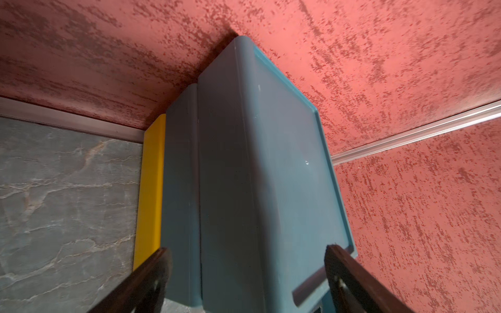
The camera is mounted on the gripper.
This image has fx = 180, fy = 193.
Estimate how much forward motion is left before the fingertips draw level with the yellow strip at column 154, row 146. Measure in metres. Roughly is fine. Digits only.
0.16
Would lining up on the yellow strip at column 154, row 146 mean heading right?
No
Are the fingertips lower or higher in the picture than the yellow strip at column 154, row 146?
Lower
